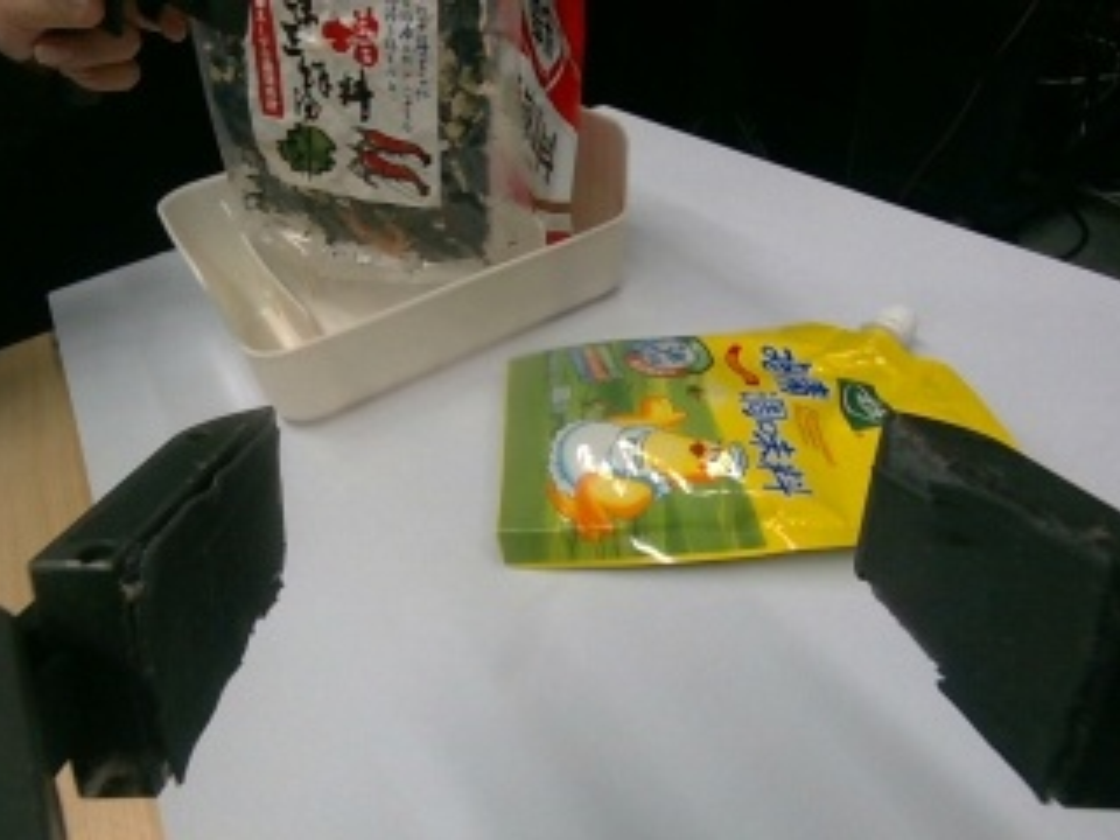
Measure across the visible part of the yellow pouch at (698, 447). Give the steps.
Actual span ≈ 20.1 cm
Endpoints: (506, 467), (996, 417)
Span in pixels = √((996 − 506)² + (467 − 417)²) = 493 px
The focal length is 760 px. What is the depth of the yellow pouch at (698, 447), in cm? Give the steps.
Distance = focal length × actual span / span in pixels = 760 × 20.1 / 493 = 31.0 cm
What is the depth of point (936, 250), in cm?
43.6
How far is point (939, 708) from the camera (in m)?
0.234
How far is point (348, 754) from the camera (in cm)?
25.2
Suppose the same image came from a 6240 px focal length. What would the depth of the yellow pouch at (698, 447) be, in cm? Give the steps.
Distance = focal length × actual span / span in pixels = 6240 × 20.1 / 493 = 254.4 cm
